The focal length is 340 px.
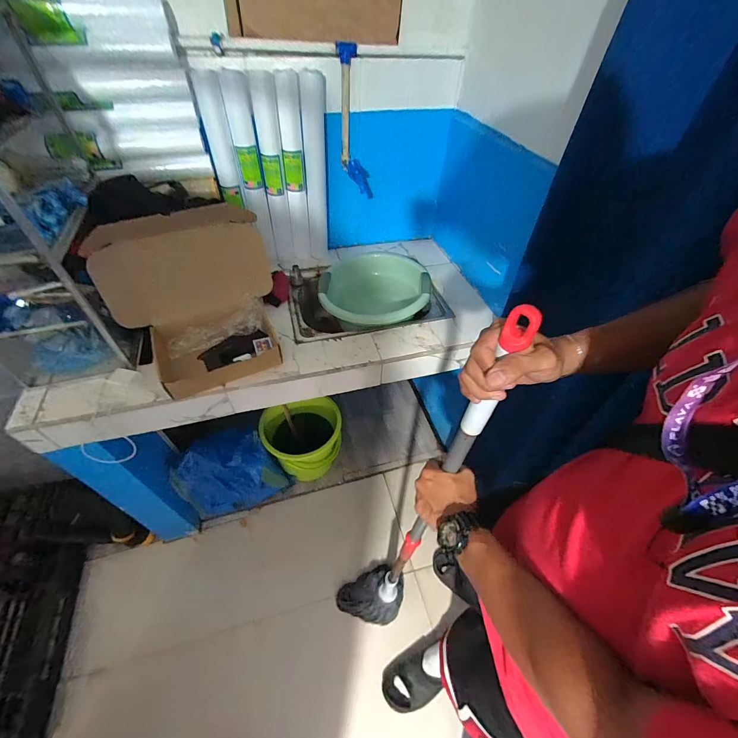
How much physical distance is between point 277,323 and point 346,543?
1.060 m

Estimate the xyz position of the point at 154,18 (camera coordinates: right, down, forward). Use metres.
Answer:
(-0.447, -0.728, 0.706)

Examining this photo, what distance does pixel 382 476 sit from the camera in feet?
5.106

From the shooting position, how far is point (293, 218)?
1138mm

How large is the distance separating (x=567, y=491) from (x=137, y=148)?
1180mm

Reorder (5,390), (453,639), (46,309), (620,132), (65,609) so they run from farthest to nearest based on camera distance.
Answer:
(65,609)
(5,390)
(46,309)
(453,639)
(620,132)

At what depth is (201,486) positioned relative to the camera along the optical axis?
1173mm

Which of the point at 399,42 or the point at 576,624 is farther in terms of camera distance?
the point at 399,42

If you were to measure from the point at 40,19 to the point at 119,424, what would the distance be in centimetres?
84.4

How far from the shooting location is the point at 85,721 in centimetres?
104.3

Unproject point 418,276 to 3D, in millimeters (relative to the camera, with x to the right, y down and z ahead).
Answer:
(173, -327, 1202)

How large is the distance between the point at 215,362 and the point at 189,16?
900 millimetres

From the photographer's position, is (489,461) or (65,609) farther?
(65,609)

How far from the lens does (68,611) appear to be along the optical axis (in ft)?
3.863

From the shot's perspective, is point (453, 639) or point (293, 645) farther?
point (293, 645)

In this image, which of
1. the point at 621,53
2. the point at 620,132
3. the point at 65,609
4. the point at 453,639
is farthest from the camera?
the point at 65,609

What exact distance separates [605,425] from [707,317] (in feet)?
1.559

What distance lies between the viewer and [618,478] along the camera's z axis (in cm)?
32.0

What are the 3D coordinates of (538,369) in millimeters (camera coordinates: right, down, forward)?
(170, 0, 342)

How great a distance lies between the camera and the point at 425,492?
0.535m

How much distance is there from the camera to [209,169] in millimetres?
954

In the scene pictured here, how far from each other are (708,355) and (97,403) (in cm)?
102.6

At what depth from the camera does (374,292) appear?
1.212m
